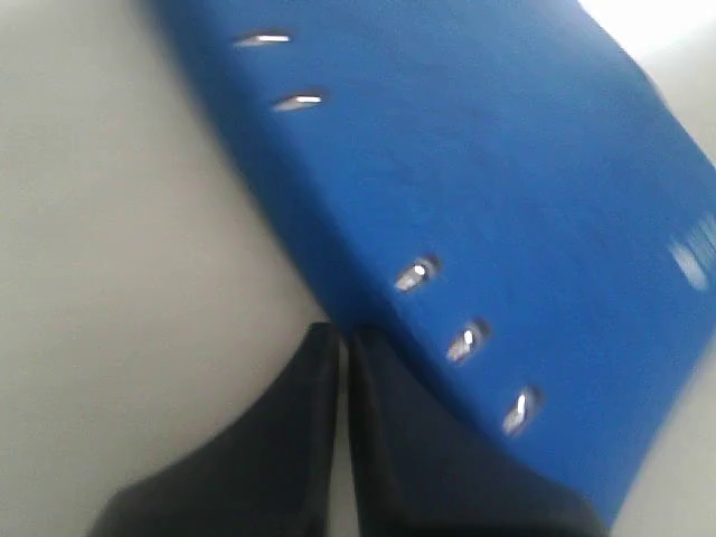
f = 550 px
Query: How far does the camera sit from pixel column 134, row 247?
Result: Approx. 120 mm
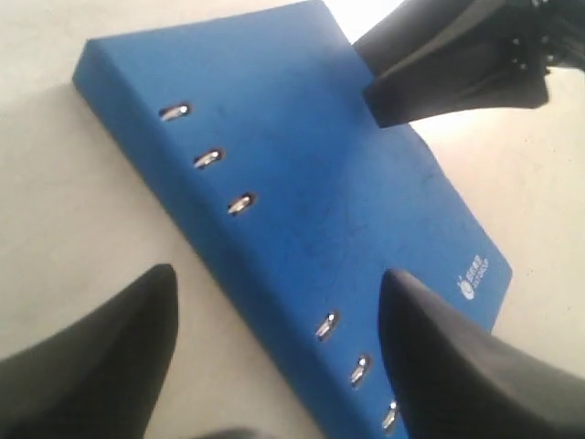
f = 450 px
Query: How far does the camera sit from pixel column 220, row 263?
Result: Approx. 144 mm
